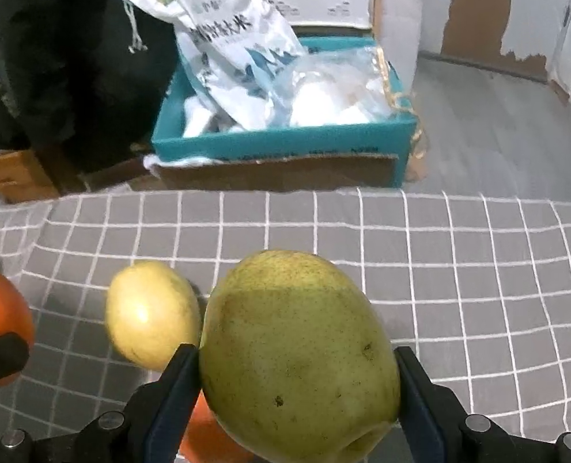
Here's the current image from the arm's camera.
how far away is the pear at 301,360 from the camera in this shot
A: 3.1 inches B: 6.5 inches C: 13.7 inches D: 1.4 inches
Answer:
A: 3.1 inches
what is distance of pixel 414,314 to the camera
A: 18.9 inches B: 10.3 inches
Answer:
B: 10.3 inches
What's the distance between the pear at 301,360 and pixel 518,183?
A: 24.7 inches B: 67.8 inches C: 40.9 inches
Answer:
C: 40.9 inches
